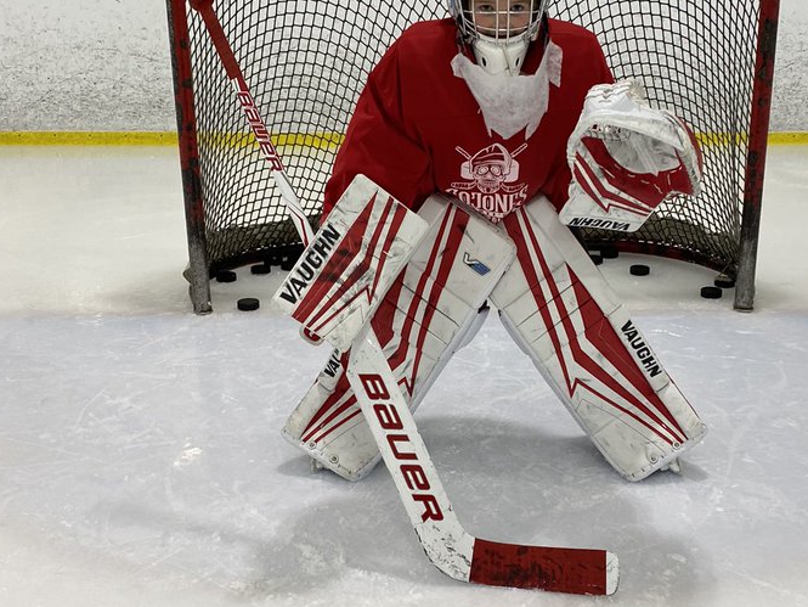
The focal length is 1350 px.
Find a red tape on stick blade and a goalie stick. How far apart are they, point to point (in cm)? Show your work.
Red tape on stick blade: pixel (542, 567), depth: about 251.0 cm
Goalie stick: pixel (406, 434), depth: about 254.5 cm
Offset across the image: about 35.3 cm
Depth offset = 254.5 - 251.0 = 3.5 cm
Straight-line distance = sqrt(offset across the image^2 + depth offset^2) = sqrt(35.3^2 + 3.5^2) = 35.5 cm
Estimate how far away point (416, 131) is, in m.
2.69
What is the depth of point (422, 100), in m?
2.64
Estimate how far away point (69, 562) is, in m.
2.60
